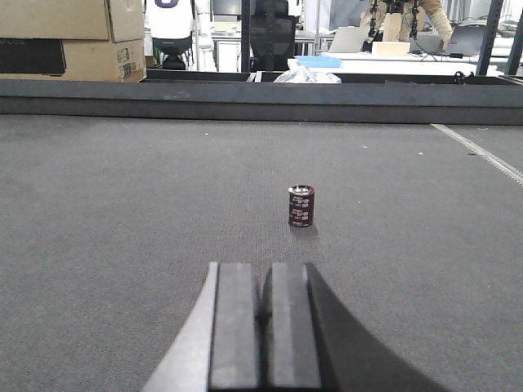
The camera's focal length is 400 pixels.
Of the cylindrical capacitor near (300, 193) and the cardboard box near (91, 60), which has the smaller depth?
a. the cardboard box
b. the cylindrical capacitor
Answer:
b
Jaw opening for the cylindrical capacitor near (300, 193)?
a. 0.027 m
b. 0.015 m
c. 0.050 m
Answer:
a
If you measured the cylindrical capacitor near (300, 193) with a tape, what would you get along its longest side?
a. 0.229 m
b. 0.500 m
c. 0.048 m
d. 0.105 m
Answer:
c
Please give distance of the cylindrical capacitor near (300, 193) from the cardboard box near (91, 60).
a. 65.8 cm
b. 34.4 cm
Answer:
a
